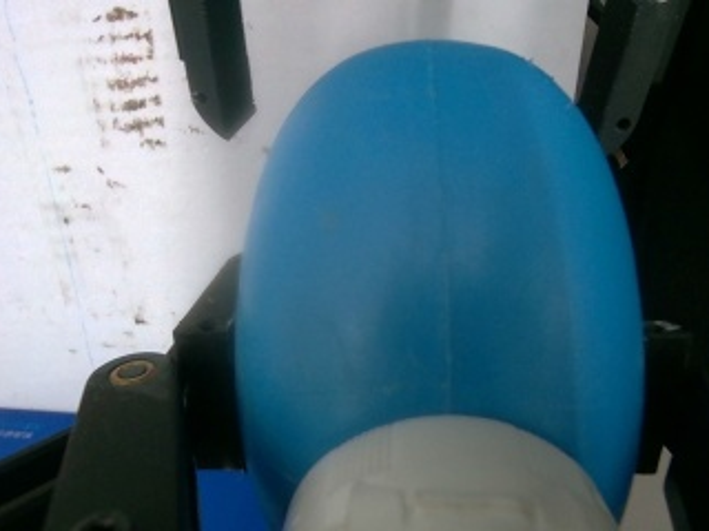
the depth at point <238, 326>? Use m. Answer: 0.076 m
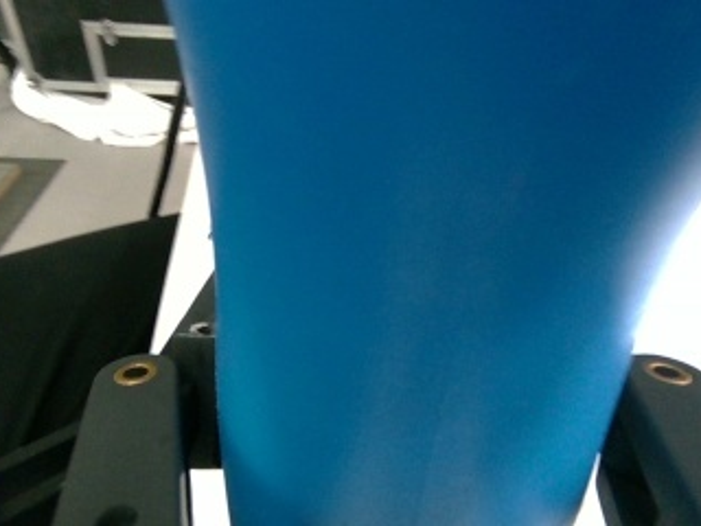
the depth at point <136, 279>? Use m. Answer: 0.394 m
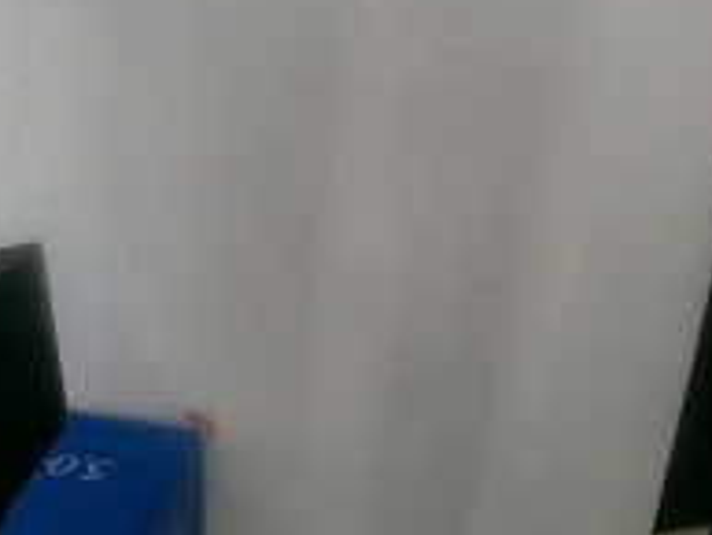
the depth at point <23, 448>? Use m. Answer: 0.090 m
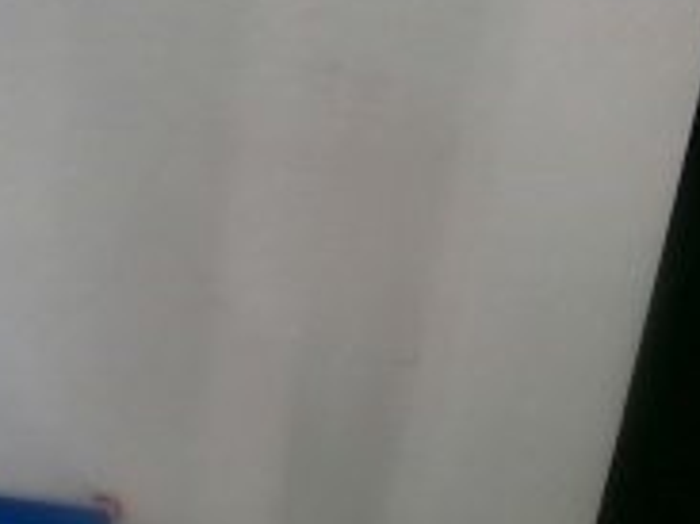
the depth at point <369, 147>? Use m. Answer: 0.217 m
